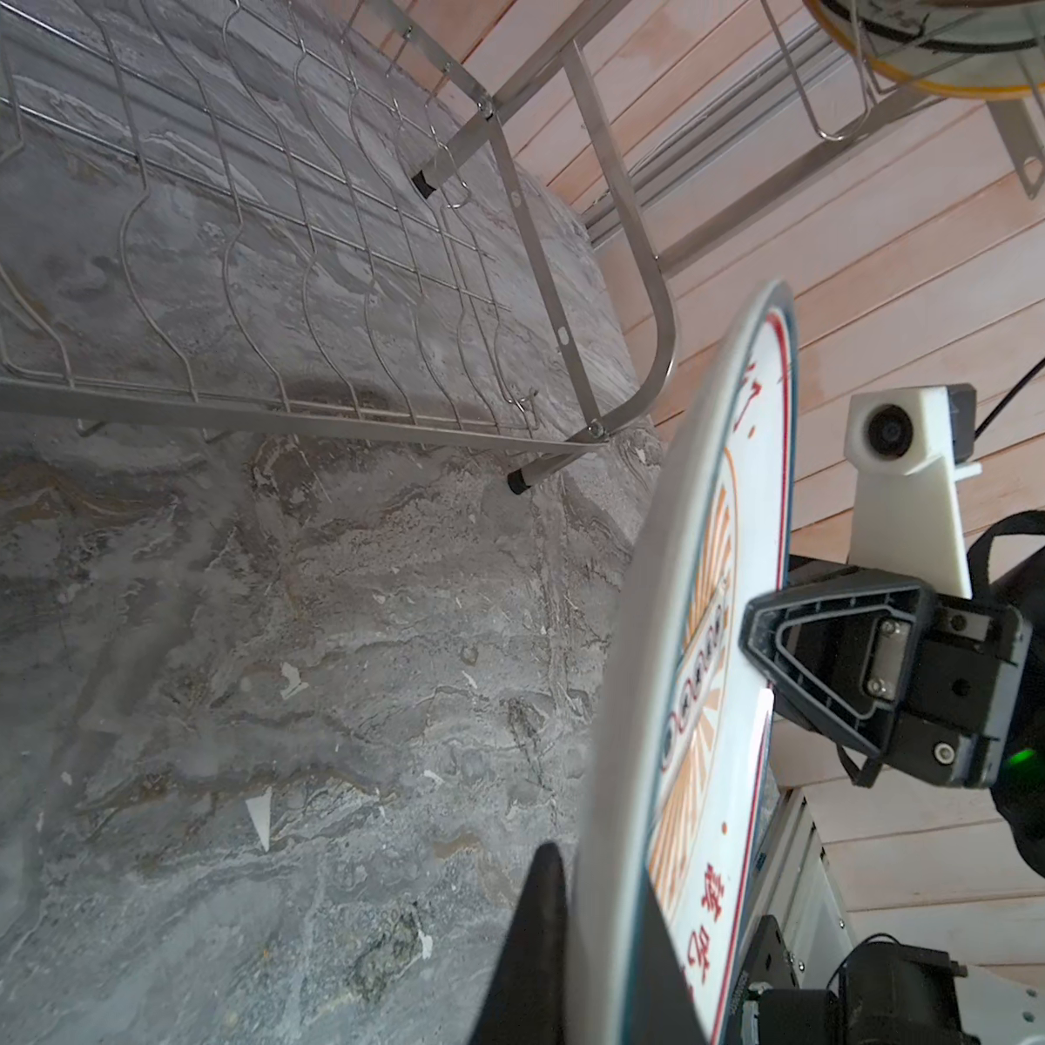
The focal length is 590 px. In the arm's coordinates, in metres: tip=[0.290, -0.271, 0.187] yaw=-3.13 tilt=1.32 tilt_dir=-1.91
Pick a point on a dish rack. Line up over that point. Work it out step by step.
Dish rack: pixel (209, 270)
Spot straight below the gripper: (139, 947)
Error right in the picture ≈ -0.080 m, ignoring height (the point only appears right of the landing spot because of the viewpoint)
Error up in the picture ≈ 0.238 m
Picture right, in the arm's axes = (cos(yaw), sin(yaw)) = (cos(-3.13), sin(-3.13)) = (-1.000, -0.012)
Picture up, in the arm's axes = (-sin(yaw), cos(yaw)) = (0.012, -1.000)
Move = error right × picture right + error up × picture up = -0.080 × (-1.000, -0.012) + 0.238 × (0.012, -1.000) = (0.083, -0.237) m
Goal = tip + move = (0.290, -0.271) + (0.083, -0.237) = (0.373, -0.508) m
Distance to move = √(0.083² + (-0.237)²) = 0.251 m
Lined up to begin with (within 0.02 m)? 0.251 ≥ 0.02, so no
